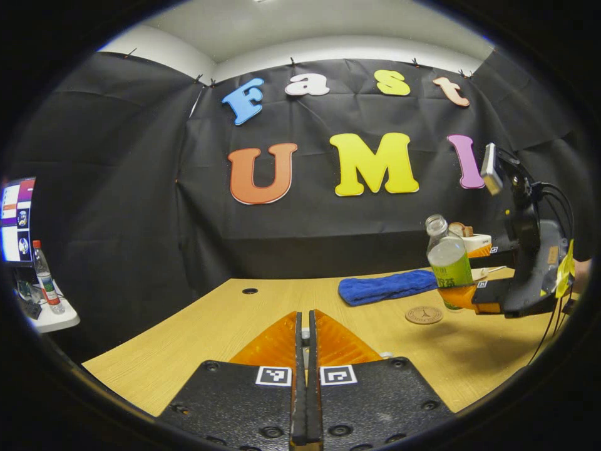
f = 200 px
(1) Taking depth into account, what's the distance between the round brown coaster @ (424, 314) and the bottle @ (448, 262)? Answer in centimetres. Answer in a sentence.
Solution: Measured point to point, the round brown coaster @ (424, 314) and the bottle @ (448, 262) are 21.9 centimeters apart.
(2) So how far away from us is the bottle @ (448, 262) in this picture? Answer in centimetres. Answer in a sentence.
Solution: From the lens, the bottle @ (448, 262) is about 19.3 centimeters away.
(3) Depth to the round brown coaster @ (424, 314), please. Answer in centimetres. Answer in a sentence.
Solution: From the lens, the round brown coaster @ (424, 314) is about 31.8 centimeters away.
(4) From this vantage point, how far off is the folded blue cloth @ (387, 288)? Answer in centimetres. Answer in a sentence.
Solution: Measured from the camera, the folded blue cloth @ (387, 288) is 45.3 centimeters away.
